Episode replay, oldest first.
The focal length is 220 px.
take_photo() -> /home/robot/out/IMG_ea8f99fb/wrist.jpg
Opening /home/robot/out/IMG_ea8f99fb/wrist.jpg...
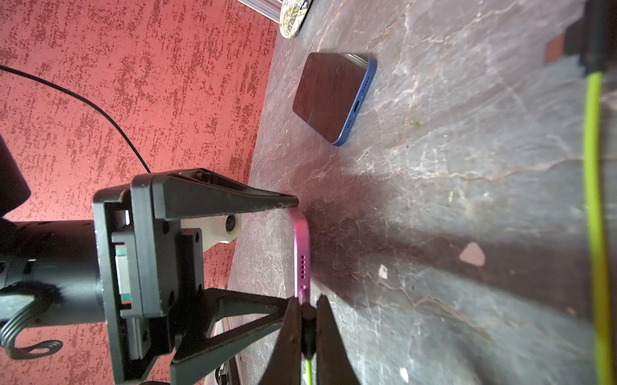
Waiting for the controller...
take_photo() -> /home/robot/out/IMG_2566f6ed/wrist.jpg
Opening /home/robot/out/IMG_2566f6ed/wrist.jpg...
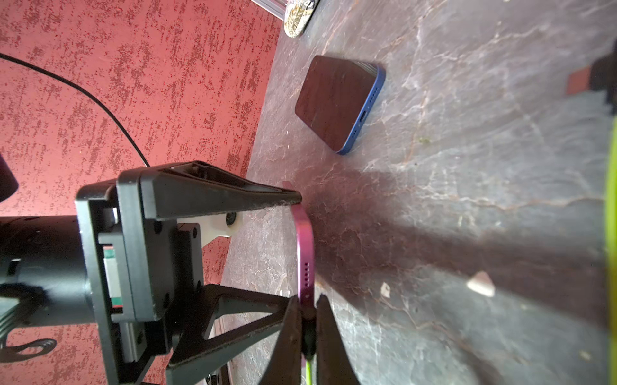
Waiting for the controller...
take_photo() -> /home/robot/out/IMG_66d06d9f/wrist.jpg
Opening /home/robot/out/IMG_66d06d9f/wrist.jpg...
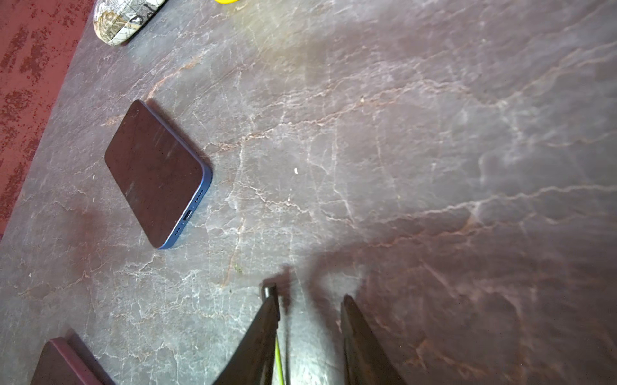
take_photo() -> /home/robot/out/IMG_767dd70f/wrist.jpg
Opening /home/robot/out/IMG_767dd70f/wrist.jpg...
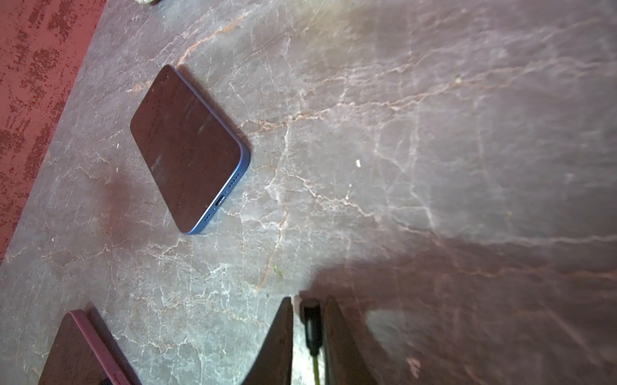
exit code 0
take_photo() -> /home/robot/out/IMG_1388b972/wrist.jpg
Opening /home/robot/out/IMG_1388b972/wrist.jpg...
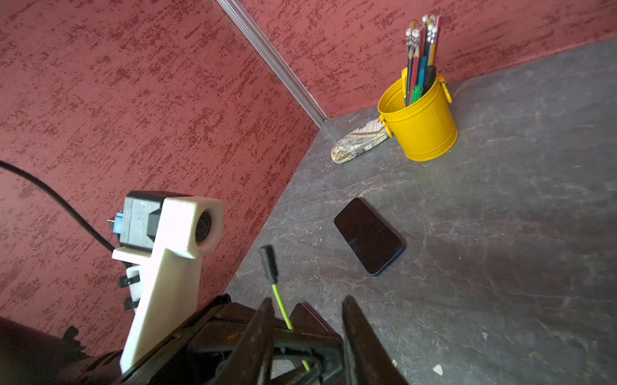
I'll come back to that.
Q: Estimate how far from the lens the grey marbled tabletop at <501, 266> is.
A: The z-distance from the camera to the grey marbled tabletop at <501, 266> is 247 millimetres.
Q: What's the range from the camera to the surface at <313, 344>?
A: From where the picture was taken, the surface at <313, 344> is about 114 millimetres away.
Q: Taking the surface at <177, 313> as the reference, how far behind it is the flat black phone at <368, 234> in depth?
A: The offset in depth of the flat black phone at <368, 234> relative to the surface at <177, 313> is 247 millimetres.
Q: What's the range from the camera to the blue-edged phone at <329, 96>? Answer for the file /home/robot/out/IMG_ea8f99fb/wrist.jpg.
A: The blue-edged phone at <329, 96> is at a depth of 208 millimetres.
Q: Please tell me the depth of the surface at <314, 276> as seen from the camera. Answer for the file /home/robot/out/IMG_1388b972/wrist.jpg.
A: Seen from the camera, the surface at <314, 276> lies at a depth of 419 millimetres.
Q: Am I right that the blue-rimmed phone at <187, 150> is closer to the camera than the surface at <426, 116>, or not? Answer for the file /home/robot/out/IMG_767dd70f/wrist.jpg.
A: no
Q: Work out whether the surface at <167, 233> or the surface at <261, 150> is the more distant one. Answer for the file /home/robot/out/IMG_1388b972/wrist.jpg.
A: Of the pair the surface at <167, 233> and the surface at <261, 150>, the one farther out is the surface at <261, 150>.
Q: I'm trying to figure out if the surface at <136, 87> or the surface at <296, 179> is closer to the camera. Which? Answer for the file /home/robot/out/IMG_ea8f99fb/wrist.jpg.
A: The surface at <136, 87> and the surface at <296, 179> differ in depth, and the closer of them is the surface at <296, 179>.
